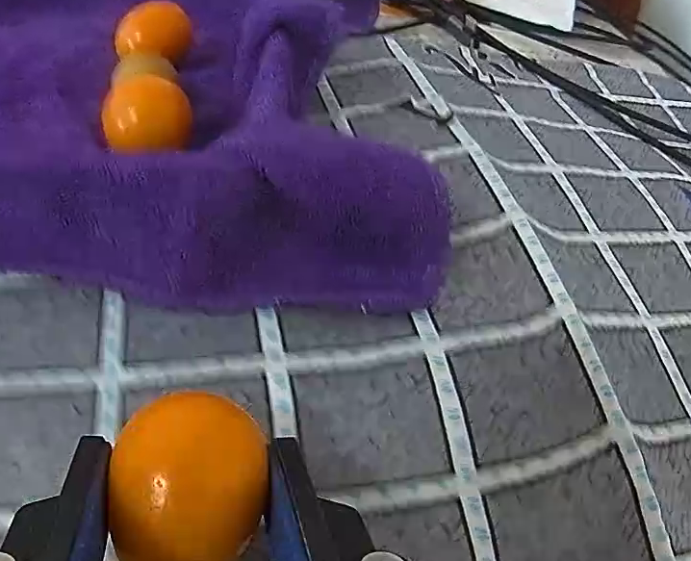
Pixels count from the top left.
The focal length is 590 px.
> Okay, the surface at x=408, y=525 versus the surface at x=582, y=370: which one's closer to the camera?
The surface at x=408, y=525
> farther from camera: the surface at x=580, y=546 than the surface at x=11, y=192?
No
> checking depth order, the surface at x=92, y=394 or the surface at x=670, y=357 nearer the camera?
The surface at x=92, y=394
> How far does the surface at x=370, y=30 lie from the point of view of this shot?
Around 0.299 meters
